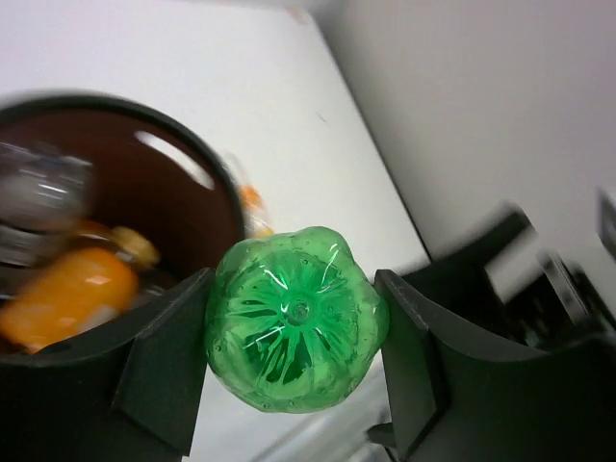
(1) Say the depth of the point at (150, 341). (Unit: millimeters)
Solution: 87
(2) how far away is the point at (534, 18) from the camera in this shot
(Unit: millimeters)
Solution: 544
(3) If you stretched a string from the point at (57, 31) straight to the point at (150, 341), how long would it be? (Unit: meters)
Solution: 0.599
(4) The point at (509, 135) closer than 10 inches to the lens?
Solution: no
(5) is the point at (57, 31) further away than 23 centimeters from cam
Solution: yes
